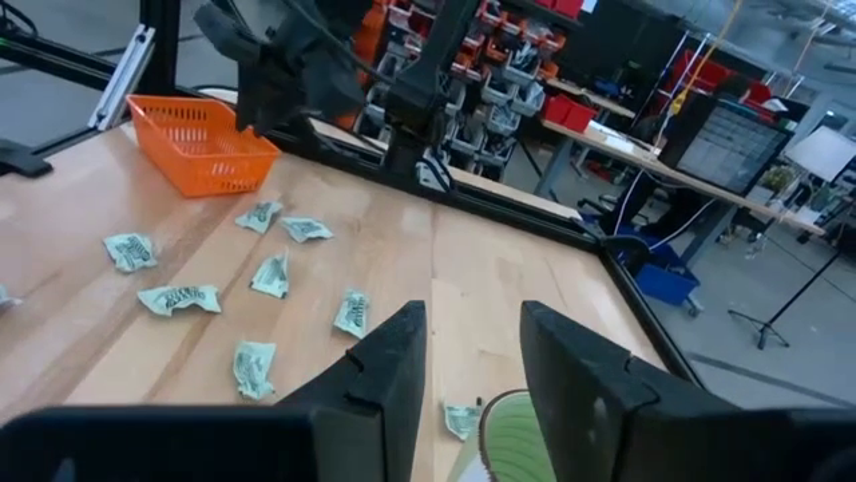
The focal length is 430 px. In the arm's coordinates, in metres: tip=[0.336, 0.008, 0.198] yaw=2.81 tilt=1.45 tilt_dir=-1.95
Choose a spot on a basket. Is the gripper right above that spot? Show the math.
Basket: at (211, 159)
Going straight down, the gripper lands: below the image
Offset right in the image ≈ -0.204 m
Offset up in the image ≈ 0.346 m
Image right, in the arm's axes = (cos(yaw), sin(yaw)) = (cos(2.81), sin(2.81)) = (-0.946, 0.326)
Image up, in the arm's axes = (-sin(yaw), cos(yaw)) = (-0.326, -0.946)
Move = offset right * image right + offset up * image up = -0.204 * (-0.946, 0.326) + 0.346 * (-0.326, -0.946) = (0.080, -0.394) m
Target = tip + move = (0.336, 0.008) + (0.080, -0.394) = (0.416, -0.386) m
Distance to move = sqrt(0.080^2 + (-0.394)^2) = 0.402 m
Lined up (within 0.02 m)? 0.402 >= 0.02, so no
